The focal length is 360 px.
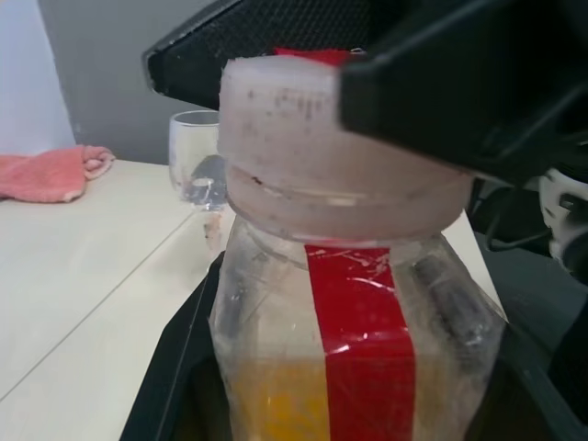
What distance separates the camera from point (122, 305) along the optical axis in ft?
1.18

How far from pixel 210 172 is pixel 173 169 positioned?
0.03m

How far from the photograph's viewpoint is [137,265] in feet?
1.38

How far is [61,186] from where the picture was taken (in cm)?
57.5

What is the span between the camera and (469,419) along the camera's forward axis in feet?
0.21

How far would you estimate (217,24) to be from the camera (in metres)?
0.07

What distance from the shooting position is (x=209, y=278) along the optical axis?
0.238 feet

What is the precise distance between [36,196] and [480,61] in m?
0.66

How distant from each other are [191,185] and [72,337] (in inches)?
6.88

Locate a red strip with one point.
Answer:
(360, 322)

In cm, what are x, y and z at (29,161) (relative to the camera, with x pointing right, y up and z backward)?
(-47.8, 10.8, -63.8)

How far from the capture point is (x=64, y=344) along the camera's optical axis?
0.32 meters

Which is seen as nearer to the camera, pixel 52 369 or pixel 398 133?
pixel 398 133

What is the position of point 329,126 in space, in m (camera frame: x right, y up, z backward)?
(0.005, 0.016, -0.063)

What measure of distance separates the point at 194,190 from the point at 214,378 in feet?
0.91

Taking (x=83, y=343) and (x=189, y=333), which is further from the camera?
(x=83, y=343)

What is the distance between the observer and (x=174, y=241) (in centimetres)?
46.8

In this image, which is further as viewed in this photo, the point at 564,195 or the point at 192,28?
the point at 564,195
